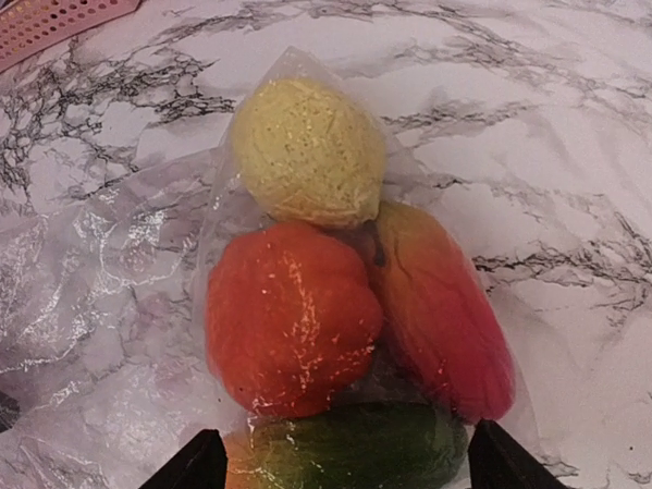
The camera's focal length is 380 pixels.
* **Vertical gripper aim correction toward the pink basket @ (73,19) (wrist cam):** Up.
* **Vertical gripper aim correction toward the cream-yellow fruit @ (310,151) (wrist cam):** Up.
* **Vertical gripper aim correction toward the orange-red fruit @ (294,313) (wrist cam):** Up.
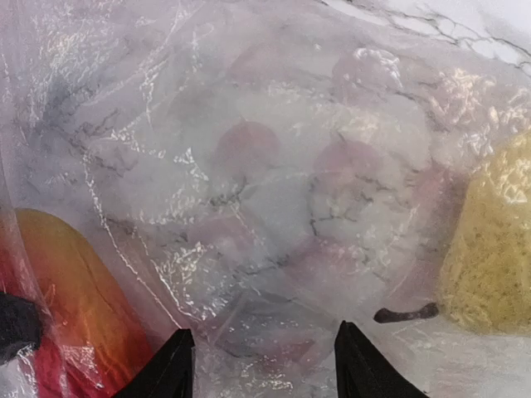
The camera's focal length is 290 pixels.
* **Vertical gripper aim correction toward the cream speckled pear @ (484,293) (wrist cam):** Up.
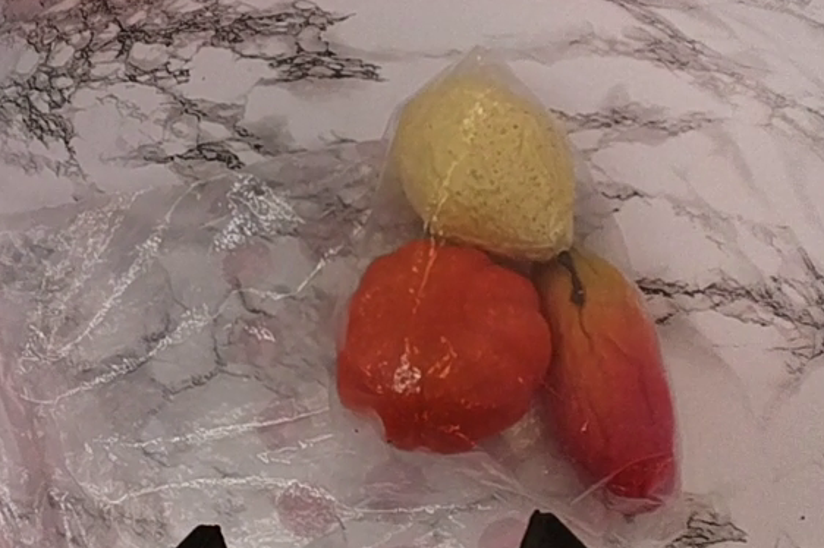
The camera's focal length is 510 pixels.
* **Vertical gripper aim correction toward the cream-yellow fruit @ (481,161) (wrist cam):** Up.
